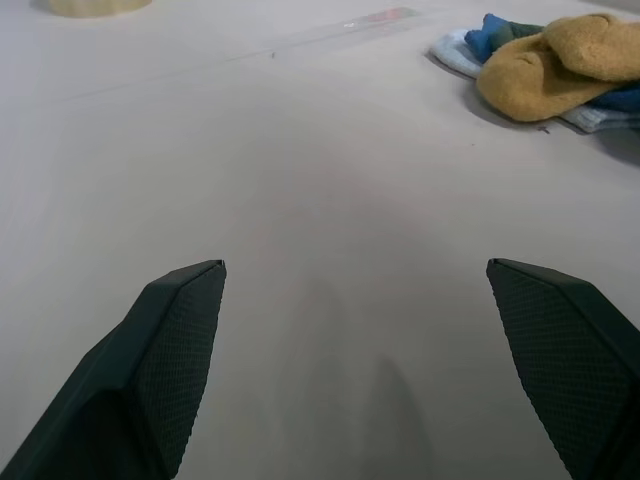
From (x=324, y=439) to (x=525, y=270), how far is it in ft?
0.247

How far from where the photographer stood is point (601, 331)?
6.3cm

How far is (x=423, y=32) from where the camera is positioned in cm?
36.1

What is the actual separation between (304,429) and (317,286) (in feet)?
0.177

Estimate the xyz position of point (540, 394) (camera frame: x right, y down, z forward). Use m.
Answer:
(0.044, 0.031, 0.079)

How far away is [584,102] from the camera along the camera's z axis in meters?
0.240

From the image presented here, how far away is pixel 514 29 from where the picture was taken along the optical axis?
28.3 cm

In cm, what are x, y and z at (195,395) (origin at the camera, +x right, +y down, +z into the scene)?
(-2.6, 3.0, 7.8)

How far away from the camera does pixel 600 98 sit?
9.21 inches

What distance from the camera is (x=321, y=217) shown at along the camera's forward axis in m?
0.184

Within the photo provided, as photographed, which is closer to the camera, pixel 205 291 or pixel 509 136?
pixel 205 291

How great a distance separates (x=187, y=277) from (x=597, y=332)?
75 mm

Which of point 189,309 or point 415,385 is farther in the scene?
point 415,385

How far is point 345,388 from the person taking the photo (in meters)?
0.128

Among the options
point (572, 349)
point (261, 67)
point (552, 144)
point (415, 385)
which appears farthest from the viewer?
point (261, 67)

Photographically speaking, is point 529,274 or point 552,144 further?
point 552,144

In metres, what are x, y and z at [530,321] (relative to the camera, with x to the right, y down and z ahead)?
(0.044, 0.016, 0.083)

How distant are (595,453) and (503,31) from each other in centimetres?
29.6

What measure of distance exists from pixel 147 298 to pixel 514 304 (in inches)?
3.09

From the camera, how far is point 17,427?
122 millimetres

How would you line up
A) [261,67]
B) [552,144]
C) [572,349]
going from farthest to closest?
1. [261,67]
2. [552,144]
3. [572,349]

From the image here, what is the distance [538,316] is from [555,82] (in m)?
0.211

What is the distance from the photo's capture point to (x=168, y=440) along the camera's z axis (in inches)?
2.58
